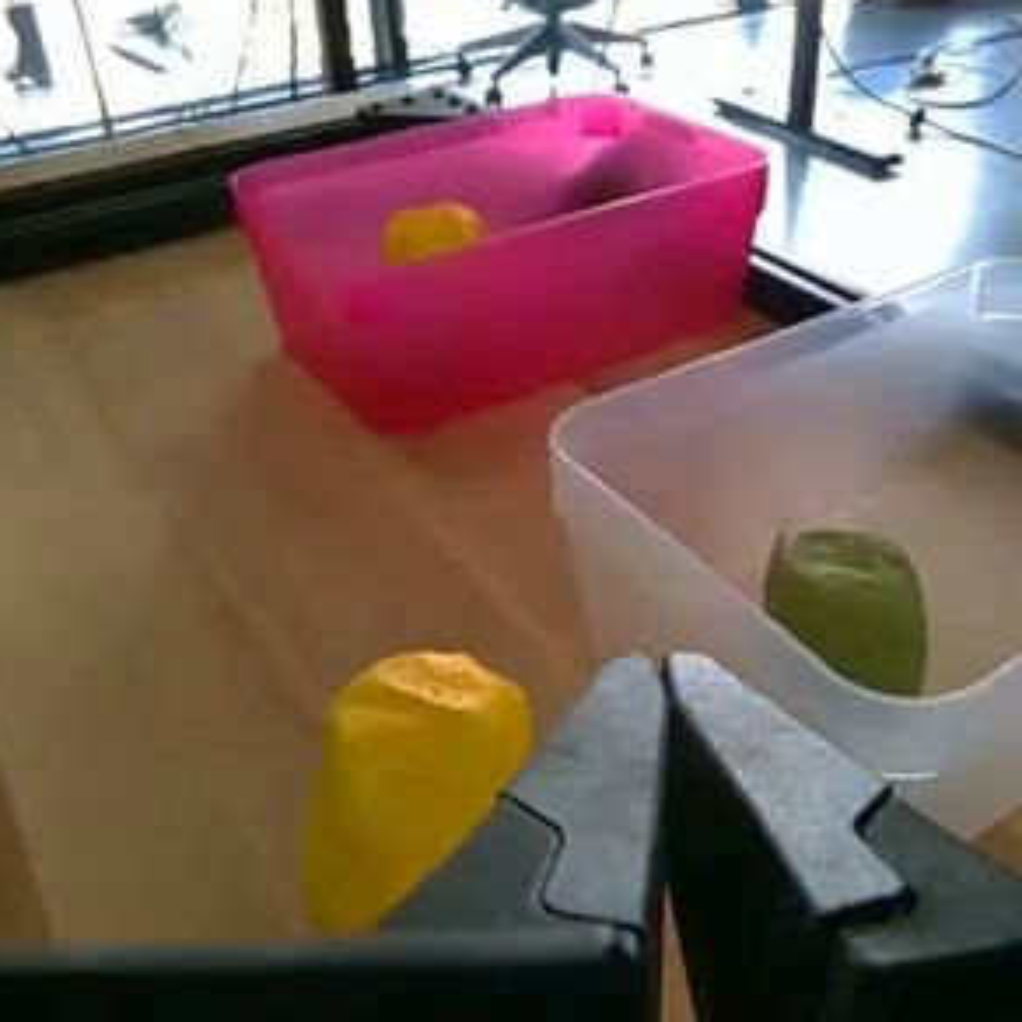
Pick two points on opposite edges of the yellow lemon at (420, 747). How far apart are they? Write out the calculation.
Actual span ≈ 5.4 cm
Opposite edges: (304, 864), (495, 673)
Span in pixels = √((495 − 304)² + (864 − 673)²) = 270 px
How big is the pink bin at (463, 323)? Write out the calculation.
Actual span ≈ 18.9 cm
Opposite edges: (274, 311), (762, 203)
Span in pixels = √((762 − 274)² + (311 − 203)²) = 500 px
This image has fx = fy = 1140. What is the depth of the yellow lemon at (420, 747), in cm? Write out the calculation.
Distance = focal length × actual span ÷ span in pixels = 1140 × 5.4 ÷ 270 = 22.8 cm
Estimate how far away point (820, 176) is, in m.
3.063
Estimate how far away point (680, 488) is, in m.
0.314
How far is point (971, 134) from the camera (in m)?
3.264
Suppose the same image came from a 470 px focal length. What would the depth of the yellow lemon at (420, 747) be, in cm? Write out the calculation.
Distance = focal length × actual span ÷ span in pixels = 470 × 5.4 ÷ 270 = 9.4 cm
